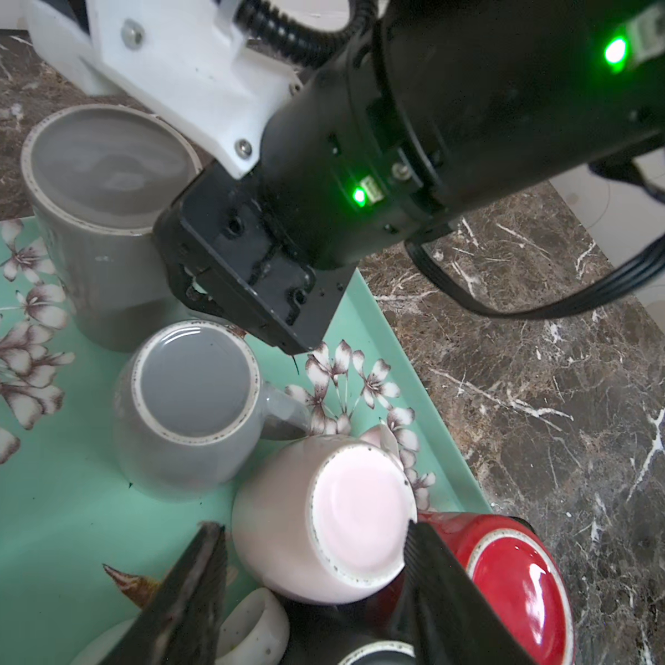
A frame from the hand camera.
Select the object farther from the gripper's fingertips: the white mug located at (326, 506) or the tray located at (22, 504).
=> the tray
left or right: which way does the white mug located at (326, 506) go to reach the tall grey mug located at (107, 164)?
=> left
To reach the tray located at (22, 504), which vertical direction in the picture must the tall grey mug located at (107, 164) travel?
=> down
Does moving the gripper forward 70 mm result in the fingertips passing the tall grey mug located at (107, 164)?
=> nope
